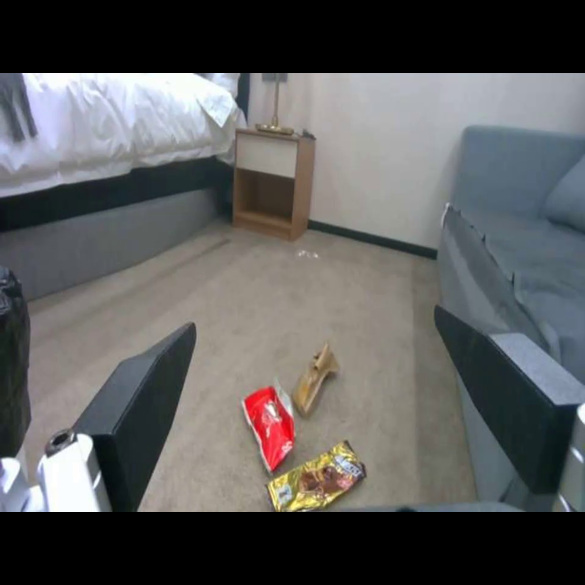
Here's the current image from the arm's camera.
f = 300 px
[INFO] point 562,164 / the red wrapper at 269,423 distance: 5ft
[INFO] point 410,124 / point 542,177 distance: 2ft
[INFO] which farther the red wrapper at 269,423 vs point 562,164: point 562,164
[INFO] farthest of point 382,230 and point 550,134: point 382,230
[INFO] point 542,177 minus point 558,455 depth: 4ft
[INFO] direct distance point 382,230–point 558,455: 6ft
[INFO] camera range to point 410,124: 6ft
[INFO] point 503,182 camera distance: 5ft
